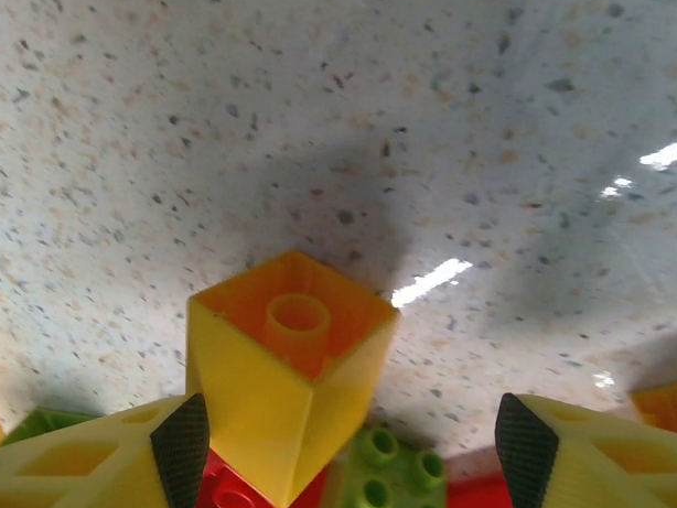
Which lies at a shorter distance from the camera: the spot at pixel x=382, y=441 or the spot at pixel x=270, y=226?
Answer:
The spot at pixel x=270, y=226
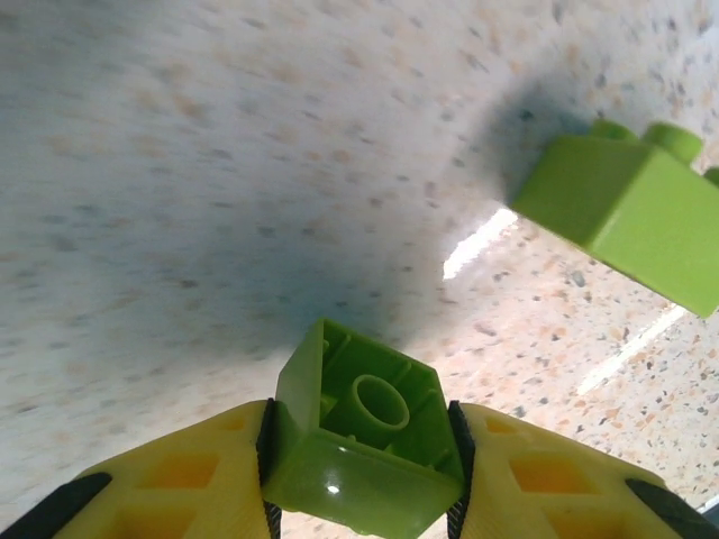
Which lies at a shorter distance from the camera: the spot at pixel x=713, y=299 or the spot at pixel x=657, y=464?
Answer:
The spot at pixel x=713, y=299
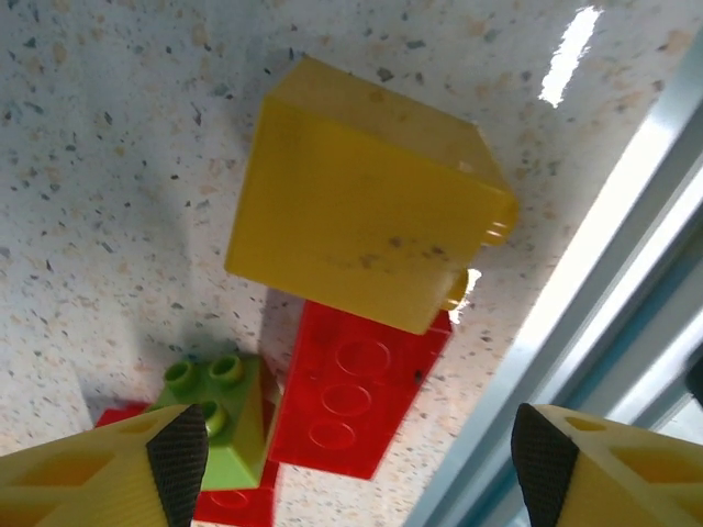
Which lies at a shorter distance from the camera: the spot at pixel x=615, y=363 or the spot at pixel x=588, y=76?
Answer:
The spot at pixel x=588, y=76
